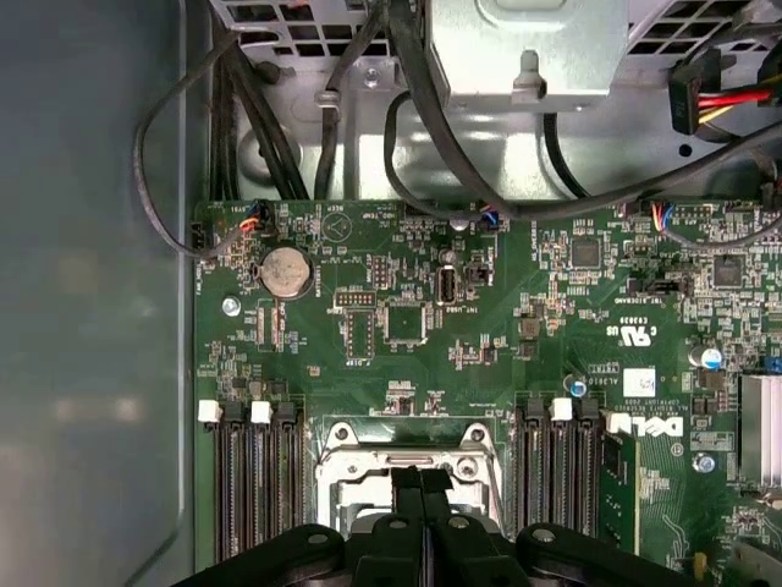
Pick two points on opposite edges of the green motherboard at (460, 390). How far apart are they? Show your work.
Actual size ≈ 22.6 cm
Edges: (195, 384), (741, 397)
Size in the image = √((741 − 195)² + (397 − 384)²) = 546 px
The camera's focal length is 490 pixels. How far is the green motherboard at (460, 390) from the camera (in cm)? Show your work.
Distance from the camera = focal length × actual size ÷ size in the image = 490 × 22.6 ÷ 546 = 20.3 cm
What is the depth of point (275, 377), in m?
0.201
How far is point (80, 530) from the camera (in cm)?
13.5
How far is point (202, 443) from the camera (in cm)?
19.9
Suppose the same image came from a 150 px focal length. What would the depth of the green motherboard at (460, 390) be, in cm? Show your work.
Distance from the camera = focal length × actual size ÷ size in the image = 150 × 22.6 ÷ 546 = 6.2 cm
